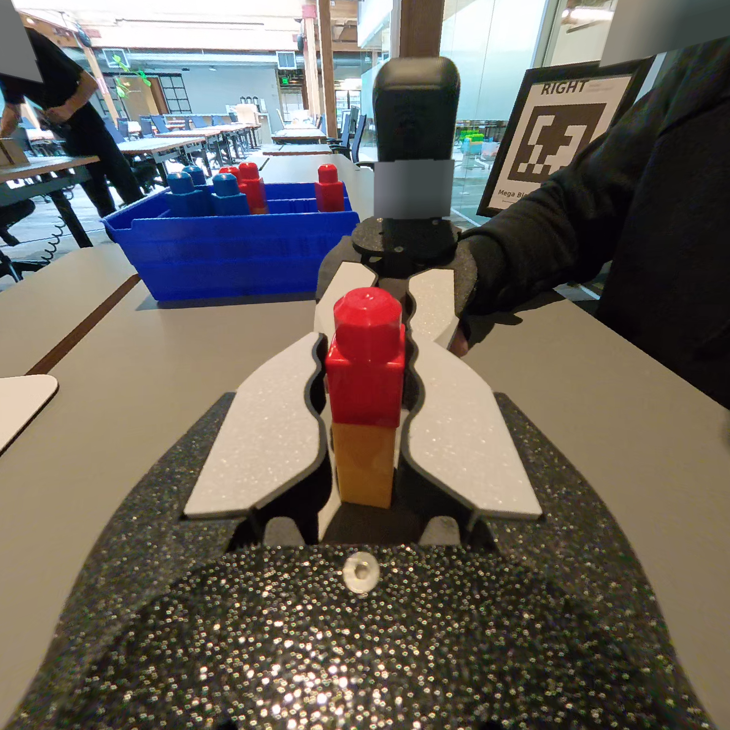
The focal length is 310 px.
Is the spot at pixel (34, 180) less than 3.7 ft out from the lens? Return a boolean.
False
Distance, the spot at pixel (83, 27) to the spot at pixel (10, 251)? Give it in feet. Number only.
15.6
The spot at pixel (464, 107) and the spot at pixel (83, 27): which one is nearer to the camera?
spot at pixel (464, 107)
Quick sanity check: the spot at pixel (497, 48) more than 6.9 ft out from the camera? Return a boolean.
True
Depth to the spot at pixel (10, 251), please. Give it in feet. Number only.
8.5
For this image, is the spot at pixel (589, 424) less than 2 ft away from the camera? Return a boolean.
True
